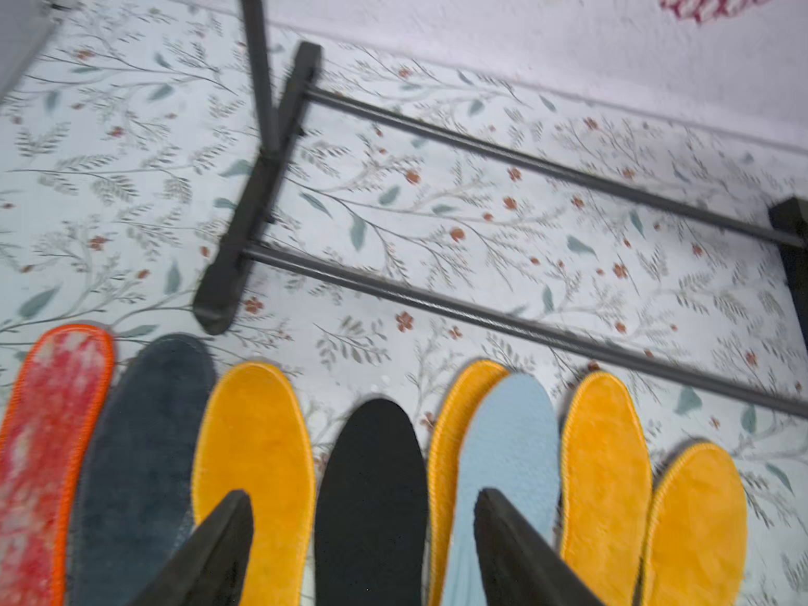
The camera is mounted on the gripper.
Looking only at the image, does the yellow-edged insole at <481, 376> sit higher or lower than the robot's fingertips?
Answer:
Higher
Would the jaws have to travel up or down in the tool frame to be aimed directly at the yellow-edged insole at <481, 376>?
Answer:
Down
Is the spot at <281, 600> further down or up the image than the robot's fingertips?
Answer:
Down
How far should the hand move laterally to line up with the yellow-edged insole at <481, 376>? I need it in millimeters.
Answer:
Right 89 mm
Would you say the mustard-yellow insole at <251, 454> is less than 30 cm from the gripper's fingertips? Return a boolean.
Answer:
True
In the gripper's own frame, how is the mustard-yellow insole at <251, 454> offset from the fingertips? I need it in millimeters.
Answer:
Left 83 mm; down 103 mm; forward 110 mm
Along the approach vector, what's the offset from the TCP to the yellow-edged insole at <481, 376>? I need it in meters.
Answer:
0.171 m
